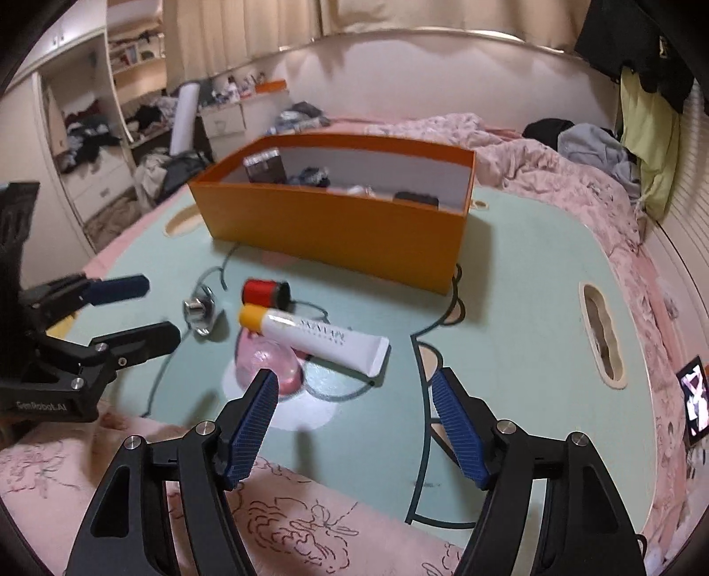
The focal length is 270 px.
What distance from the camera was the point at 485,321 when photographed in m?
0.168

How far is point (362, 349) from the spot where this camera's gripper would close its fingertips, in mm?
24

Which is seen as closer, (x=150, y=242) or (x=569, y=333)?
(x=569, y=333)

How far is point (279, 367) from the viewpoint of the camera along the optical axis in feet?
0.493

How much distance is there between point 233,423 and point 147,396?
0.134m

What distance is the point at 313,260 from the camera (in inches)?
8.57

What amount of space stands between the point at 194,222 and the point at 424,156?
29.0cm

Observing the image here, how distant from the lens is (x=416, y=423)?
132 millimetres

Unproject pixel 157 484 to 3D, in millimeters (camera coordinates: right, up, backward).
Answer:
(-61, -57, -54)

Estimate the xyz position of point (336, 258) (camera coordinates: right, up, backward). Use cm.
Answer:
(-1.3, 3.2, -20.3)

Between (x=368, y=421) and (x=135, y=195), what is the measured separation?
7.125ft

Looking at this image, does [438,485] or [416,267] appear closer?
[438,485]

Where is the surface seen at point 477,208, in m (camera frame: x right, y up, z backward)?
(0.132, 0.099, -0.257)

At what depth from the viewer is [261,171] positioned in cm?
24.8

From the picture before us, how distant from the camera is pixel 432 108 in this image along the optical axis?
3.590 feet

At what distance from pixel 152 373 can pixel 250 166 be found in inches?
8.40

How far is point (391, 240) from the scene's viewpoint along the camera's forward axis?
0.167 meters

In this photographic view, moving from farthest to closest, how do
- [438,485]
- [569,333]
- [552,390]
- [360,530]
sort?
[569,333] > [552,390] > [438,485] > [360,530]

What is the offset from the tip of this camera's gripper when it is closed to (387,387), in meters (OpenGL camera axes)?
(0.017, -0.012, -0.017)

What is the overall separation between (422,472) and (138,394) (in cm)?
19.7

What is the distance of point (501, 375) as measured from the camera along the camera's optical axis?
14.3cm

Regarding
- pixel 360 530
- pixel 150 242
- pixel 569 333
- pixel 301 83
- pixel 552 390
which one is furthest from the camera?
pixel 301 83

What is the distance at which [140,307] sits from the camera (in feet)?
0.664

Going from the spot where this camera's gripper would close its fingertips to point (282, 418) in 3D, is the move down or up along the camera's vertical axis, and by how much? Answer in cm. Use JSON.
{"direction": "down", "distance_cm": 2.8}

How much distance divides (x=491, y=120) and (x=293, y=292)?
1375 millimetres

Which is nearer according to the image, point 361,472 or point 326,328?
point 361,472

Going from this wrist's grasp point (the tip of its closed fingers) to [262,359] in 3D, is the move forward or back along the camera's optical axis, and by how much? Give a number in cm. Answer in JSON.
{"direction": "forward", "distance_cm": 1.9}
